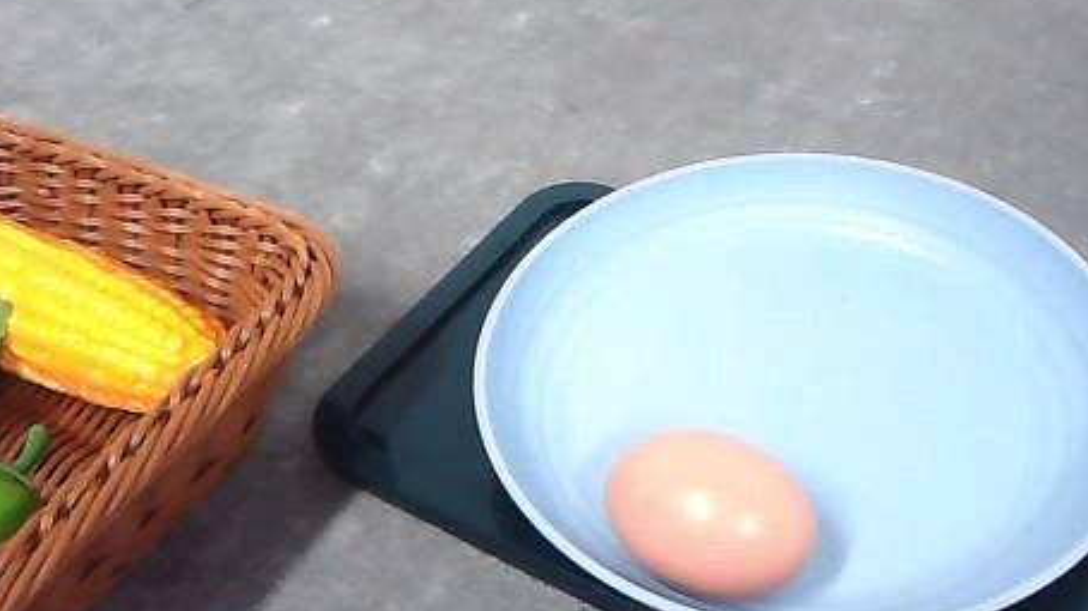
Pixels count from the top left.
I need the width of the egg at (705,506). (Unit: centimetres)
About 5.7 centimetres across.

Which of the egg at (705,506) or the plate at (861,315) is the shorter distance from the camera?
That would be the egg.

Where along the depth axis is the basket at (121,475), counting from the camera (centimetres)?
26.4 centimetres or so.

